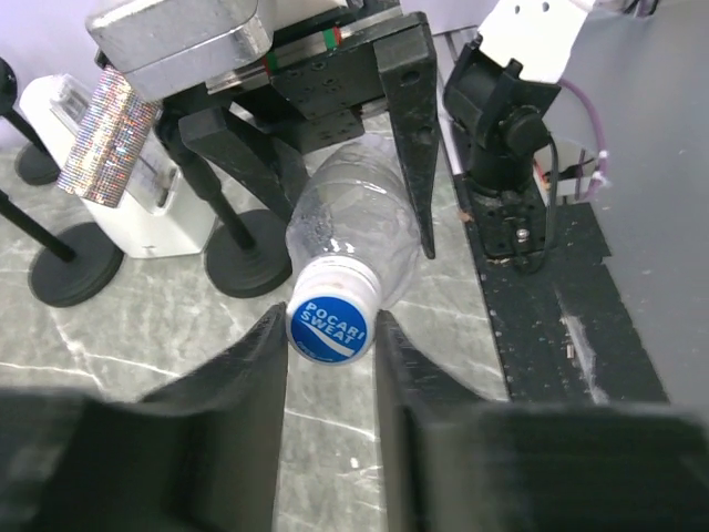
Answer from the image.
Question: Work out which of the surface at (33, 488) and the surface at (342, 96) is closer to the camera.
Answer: The surface at (33, 488)

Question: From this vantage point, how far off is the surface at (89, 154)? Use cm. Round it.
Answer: 28 cm

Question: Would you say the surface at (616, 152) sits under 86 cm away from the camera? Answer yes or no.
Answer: Yes

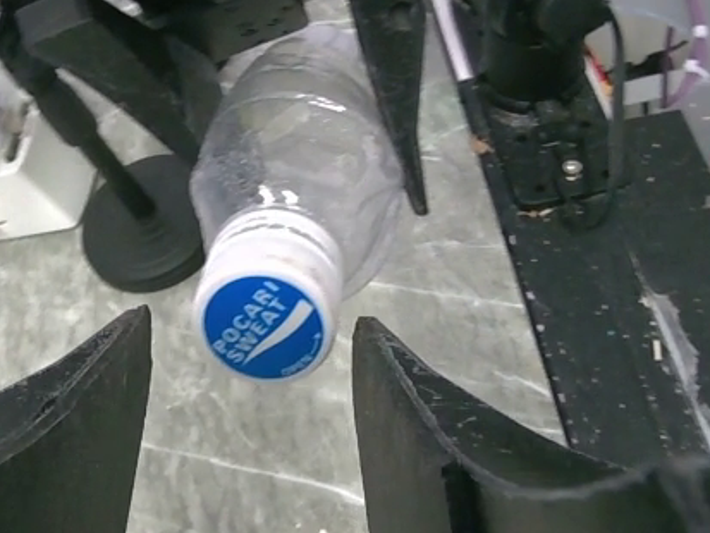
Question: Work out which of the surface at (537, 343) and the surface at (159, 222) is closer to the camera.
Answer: The surface at (537, 343)

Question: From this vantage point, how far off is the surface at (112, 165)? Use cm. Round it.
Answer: 40 cm

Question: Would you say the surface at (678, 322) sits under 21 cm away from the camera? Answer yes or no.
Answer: No

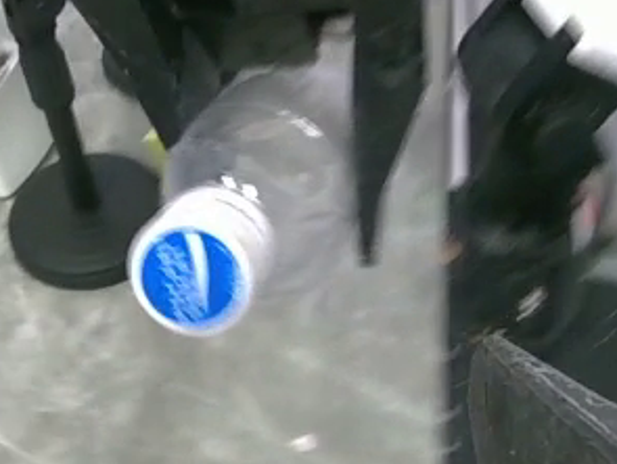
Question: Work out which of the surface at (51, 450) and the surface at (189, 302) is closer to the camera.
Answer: The surface at (189, 302)

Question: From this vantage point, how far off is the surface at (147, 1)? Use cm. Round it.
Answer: 24 cm

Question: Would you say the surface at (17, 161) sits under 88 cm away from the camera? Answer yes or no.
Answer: Yes

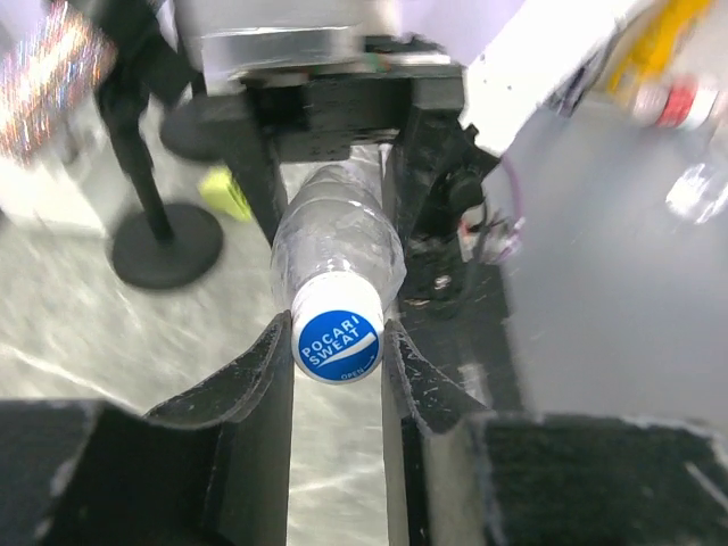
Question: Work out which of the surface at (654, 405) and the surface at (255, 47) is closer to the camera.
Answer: The surface at (255, 47)

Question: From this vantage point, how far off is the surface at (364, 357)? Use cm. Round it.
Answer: 11 cm

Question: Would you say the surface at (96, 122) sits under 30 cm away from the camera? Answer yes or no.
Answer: No

